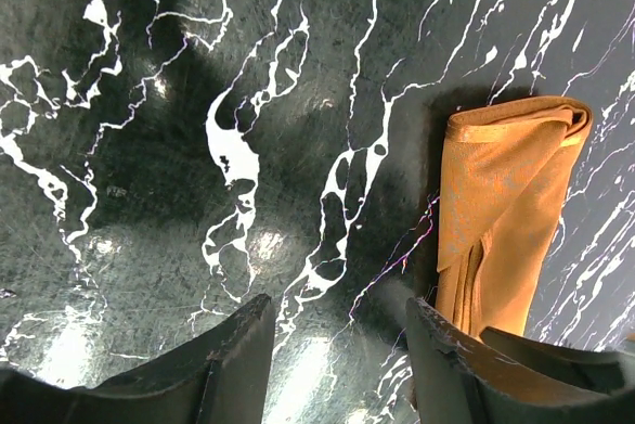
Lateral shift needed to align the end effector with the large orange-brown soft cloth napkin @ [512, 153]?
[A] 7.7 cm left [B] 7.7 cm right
B

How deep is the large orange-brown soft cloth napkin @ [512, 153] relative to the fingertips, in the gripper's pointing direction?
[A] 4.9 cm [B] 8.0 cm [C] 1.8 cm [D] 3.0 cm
B

